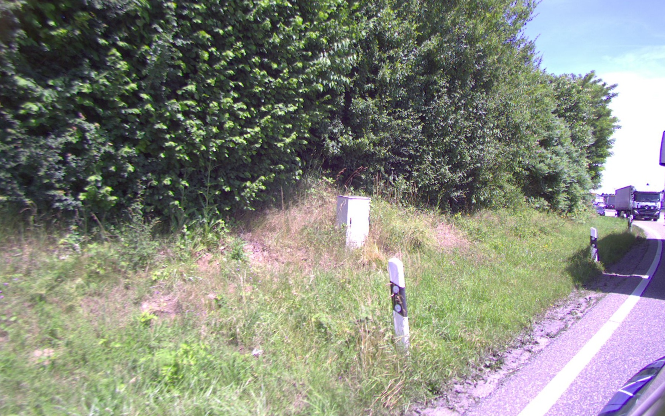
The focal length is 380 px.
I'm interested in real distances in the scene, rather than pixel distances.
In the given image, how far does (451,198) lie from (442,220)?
1811 mm

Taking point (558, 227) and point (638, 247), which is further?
point (558, 227)

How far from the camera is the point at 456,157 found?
10866 millimetres

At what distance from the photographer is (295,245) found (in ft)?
21.3

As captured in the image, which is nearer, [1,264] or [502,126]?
[1,264]

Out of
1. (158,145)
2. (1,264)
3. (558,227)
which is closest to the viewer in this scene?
(1,264)

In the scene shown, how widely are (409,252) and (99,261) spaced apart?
548 cm

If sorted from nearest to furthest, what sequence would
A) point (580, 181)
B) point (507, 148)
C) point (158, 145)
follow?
point (158, 145), point (507, 148), point (580, 181)

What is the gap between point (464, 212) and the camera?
34.1 ft

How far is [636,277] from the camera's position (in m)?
8.01

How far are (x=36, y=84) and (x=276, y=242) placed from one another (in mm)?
3661

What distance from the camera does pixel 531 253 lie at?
10.4m

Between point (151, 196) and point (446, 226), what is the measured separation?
24.9ft

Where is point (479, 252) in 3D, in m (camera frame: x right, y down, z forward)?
(3.60, 1.06, 9.27)

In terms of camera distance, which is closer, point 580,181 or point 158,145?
point 158,145

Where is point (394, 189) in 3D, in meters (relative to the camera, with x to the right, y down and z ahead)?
(1.61, -0.46, 9.70)

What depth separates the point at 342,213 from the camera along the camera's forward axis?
278 inches

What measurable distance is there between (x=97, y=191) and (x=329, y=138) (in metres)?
4.86

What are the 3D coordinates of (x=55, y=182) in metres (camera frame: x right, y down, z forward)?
(-3.29, -0.29, 4.43)

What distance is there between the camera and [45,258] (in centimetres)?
398

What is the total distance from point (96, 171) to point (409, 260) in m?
5.34

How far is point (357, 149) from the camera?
880 cm

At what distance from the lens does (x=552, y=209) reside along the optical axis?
19163mm
